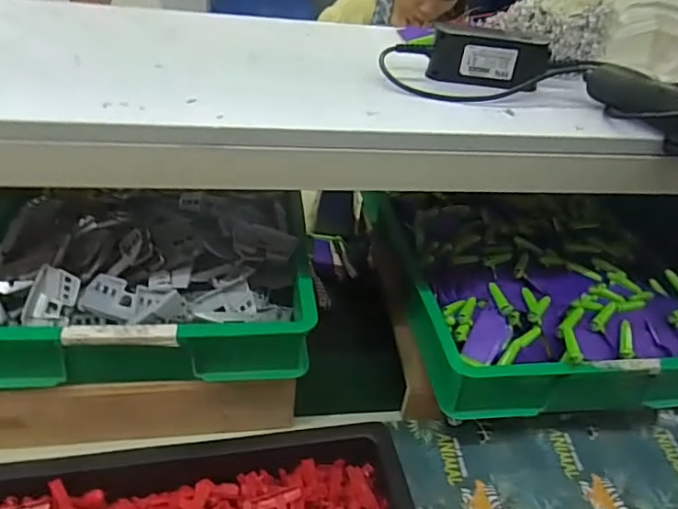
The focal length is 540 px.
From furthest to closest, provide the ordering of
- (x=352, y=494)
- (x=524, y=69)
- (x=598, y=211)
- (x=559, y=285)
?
(x=598, y=211) → (x=559, y=285) → (x=524, y=69) → (x=352, y=494)

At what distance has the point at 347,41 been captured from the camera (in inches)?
26.07

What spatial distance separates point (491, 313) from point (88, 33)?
1.773 feet

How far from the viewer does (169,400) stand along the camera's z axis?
0.615 meters

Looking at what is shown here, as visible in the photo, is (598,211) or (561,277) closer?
(561,277)

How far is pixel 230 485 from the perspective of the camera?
1.649 ft

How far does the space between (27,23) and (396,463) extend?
0.605 m

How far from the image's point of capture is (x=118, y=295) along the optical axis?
537 millimetres

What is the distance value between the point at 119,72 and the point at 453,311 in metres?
0.427

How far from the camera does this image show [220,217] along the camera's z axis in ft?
2.086

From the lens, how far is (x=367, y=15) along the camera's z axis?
51.49 inches

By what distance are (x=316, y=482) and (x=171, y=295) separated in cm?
22.4

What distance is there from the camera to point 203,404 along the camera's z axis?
2.041 ft

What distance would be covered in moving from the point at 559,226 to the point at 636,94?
285mm

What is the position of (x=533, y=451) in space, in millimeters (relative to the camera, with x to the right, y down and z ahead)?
(228, 231, 636)

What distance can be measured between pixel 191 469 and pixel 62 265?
0.243 m

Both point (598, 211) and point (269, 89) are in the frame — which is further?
point (598, 211)

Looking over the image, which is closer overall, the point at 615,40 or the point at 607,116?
the point at 607,116

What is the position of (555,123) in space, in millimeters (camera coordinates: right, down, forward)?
(203, -123, 511)

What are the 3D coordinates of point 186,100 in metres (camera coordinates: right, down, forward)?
(-0.132, -0.134, 0.473)

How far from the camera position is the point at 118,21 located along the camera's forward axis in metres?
0.632

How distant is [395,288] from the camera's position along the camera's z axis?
74.3 cm

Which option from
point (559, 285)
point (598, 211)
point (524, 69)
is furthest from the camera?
point (598, 211)
